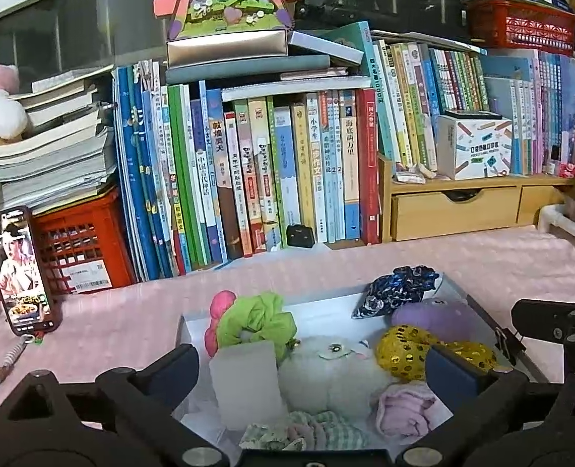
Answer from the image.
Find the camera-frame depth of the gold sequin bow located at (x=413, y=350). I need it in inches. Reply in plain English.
Relative to the camera, the gold sequin bow located at (x=413, y=350) sits at a depth of 10.5 in.

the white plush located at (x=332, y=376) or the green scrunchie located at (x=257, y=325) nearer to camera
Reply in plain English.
Of the white plush located at (x=332, y=376) and the green scrunchie located at (x=257, y=325), the lower depth value goes to the white plush.

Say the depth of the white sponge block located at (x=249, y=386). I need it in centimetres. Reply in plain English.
From where the picture was taken, the white sponge block located at (x=249, y=386) is about 24.1 cm away.

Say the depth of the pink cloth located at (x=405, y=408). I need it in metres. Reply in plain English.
From where the picture was taken, the pink cloth located at (x=405, y=408) is about 0.235 m away.

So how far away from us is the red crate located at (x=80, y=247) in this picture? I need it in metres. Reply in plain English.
The distance from the camera to the red crate located at (x=80, y=247) is 0.449 m.

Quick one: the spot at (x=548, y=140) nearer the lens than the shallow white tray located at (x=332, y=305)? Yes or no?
no

